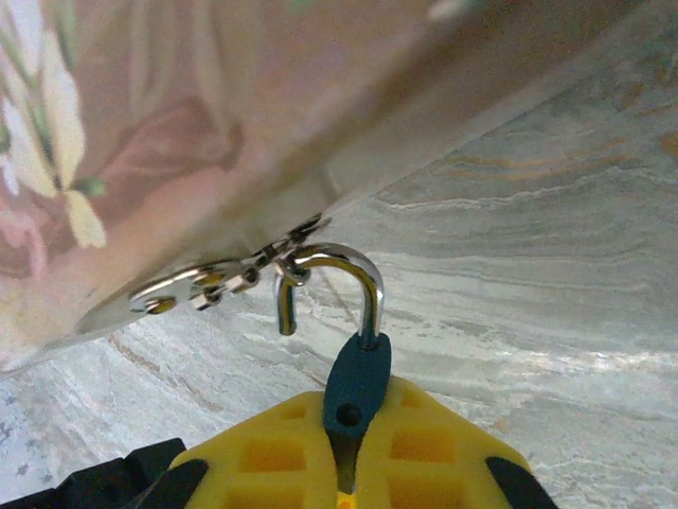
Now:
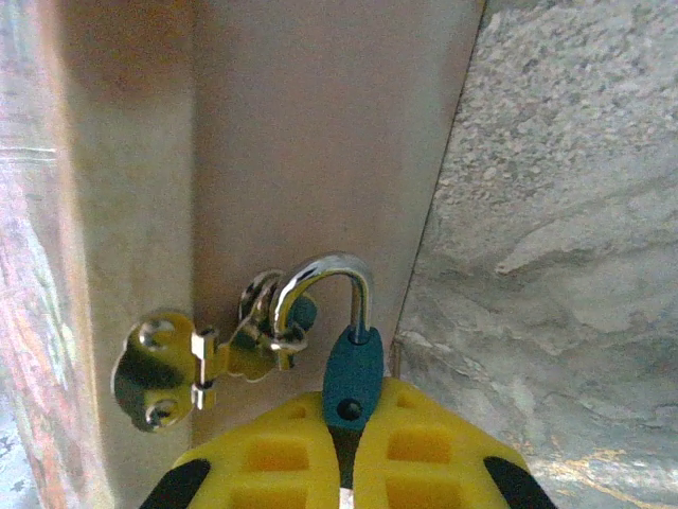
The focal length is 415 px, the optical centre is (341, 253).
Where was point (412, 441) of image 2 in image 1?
moved
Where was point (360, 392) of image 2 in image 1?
on the gripper
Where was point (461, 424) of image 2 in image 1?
on the gripper
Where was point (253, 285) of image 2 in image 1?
moved
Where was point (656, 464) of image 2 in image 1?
out of view
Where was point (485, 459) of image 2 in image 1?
on the gripper
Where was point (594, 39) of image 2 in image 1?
out of view
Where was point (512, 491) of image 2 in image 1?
on the gripper
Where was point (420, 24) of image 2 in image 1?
out of view
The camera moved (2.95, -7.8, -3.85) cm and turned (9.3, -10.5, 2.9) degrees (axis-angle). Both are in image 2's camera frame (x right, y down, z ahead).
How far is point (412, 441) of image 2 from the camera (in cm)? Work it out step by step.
Match in image 1: it moved, so can't triangulate
Depth by eye ≈ 7.3 cm
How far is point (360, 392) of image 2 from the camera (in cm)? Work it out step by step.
Match in image 1: it moves with the camera, so can't triangulate
Depth by eye ≈ 8.0 cm
